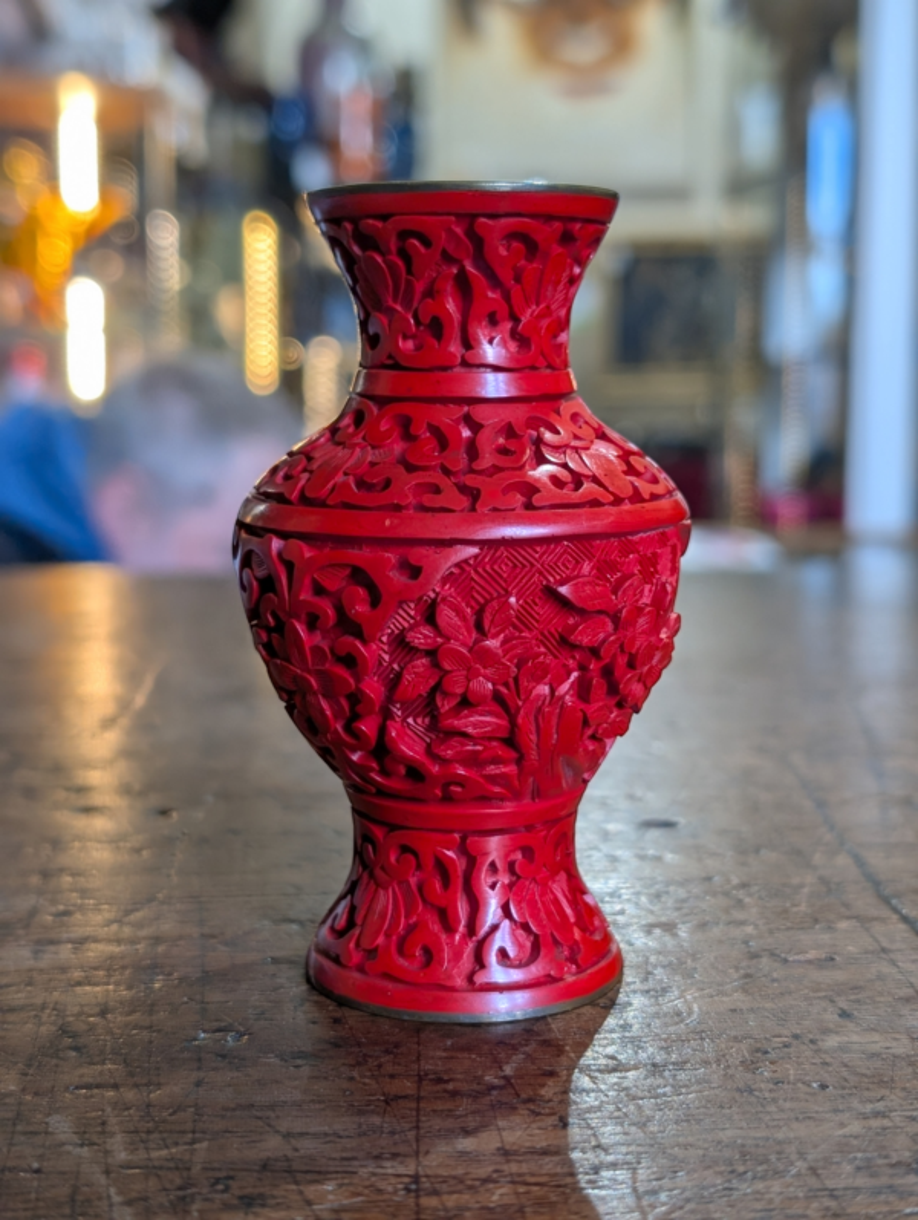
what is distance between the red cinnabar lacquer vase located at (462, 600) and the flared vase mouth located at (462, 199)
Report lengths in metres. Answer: I'd say 0.072 metres.
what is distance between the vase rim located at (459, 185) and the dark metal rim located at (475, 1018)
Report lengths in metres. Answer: I'd say 0.155 metres.
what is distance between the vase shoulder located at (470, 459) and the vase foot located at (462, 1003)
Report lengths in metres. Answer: I'd say 0.103 metres.
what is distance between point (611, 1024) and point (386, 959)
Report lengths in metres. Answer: I'd say 0.045 metres.
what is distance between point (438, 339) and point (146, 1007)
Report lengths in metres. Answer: I'd say 0.139 metres.
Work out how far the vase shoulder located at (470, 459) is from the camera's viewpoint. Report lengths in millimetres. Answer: I'd say 418 millimetres.
